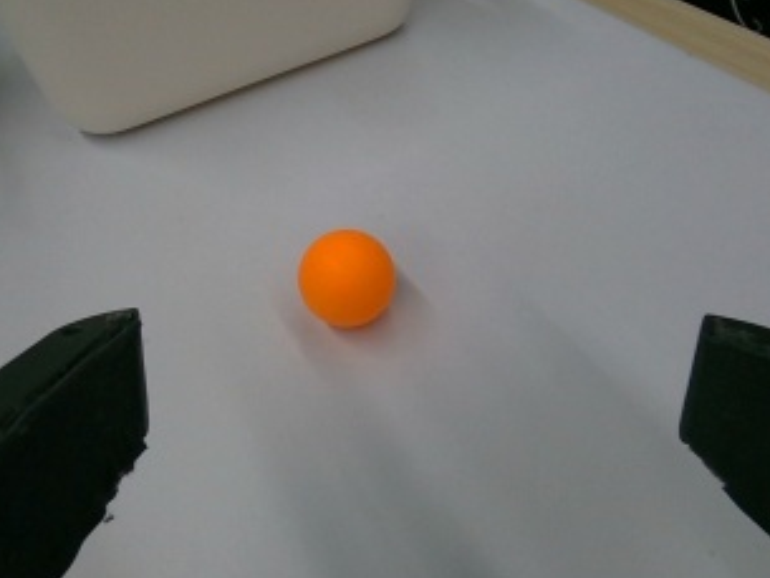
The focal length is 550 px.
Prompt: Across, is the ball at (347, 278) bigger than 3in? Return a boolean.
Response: false

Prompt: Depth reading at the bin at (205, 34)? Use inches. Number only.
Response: 12.0

